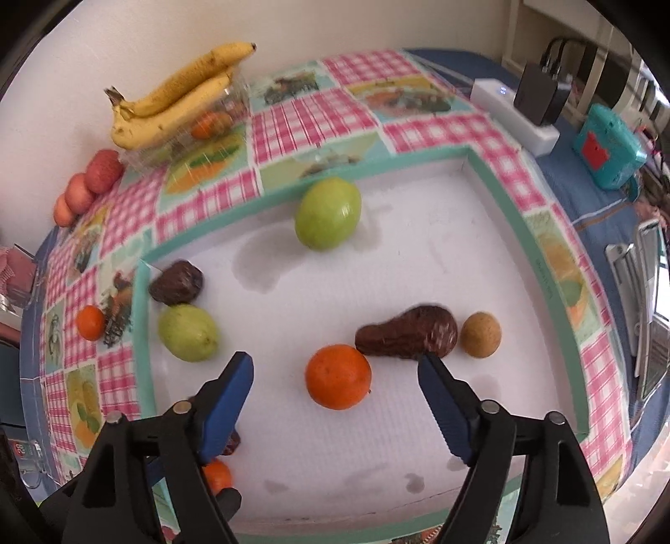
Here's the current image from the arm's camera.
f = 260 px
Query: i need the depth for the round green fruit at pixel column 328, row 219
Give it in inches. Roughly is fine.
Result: 6 inches
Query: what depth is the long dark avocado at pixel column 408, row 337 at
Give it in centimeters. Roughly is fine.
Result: 13 centimeters
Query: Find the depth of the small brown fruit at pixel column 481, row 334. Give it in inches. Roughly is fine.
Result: 5 inches
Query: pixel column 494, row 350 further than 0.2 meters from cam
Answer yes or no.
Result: No
